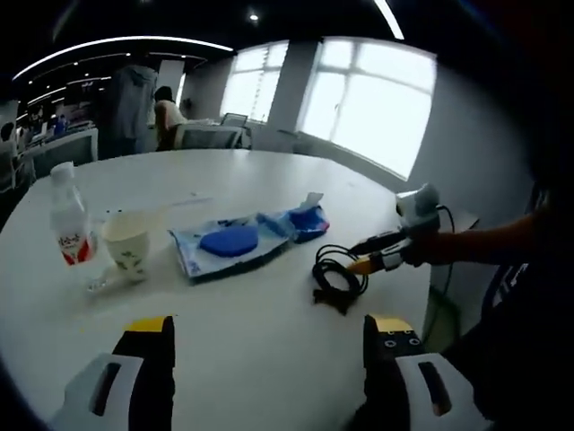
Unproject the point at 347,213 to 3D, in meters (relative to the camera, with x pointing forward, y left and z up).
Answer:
(0.559, -0.214, 0.046)

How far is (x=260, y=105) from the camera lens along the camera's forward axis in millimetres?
3171

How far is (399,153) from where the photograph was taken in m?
1.735

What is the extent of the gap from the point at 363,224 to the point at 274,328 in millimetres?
421

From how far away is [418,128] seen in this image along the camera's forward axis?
1.459 metres

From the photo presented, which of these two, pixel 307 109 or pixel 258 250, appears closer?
pixel 258 250

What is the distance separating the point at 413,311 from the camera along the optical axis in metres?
0.278

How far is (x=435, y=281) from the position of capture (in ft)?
4.854

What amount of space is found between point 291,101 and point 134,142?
243.8 cm

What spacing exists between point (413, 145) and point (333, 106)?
125.7cm

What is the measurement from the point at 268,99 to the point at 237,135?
2599 mm

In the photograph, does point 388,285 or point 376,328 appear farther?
point 388,285

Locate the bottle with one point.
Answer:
[68,220]

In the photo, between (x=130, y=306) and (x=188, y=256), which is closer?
(x=130, y=306)

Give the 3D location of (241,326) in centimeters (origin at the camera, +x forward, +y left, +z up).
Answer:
(21.5, 4.6, -12.3)

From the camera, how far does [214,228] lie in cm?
34.3

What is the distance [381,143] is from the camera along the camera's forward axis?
73.60 inches

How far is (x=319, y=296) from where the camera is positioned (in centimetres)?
28.0
